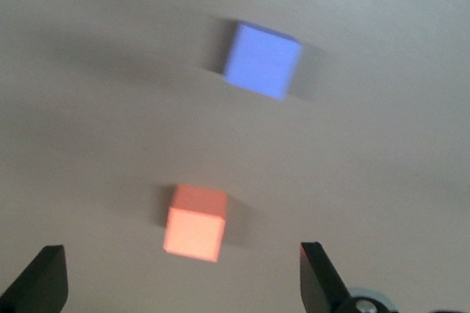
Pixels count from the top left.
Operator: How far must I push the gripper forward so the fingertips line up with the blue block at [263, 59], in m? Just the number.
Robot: 0.241
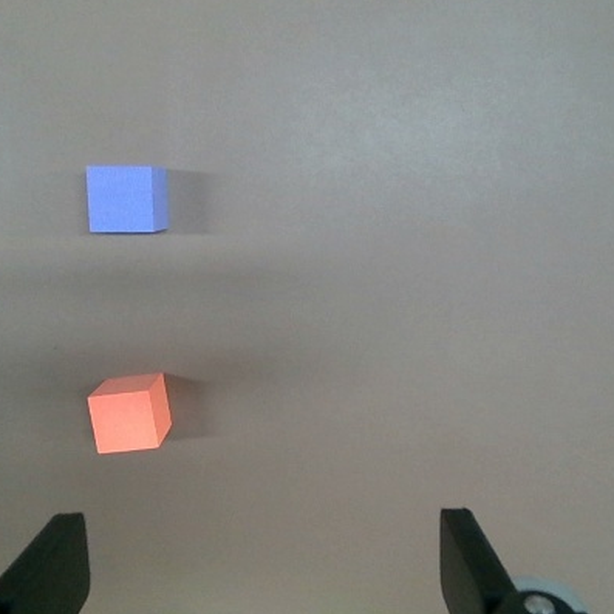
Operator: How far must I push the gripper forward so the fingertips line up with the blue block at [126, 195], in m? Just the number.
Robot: 0.402
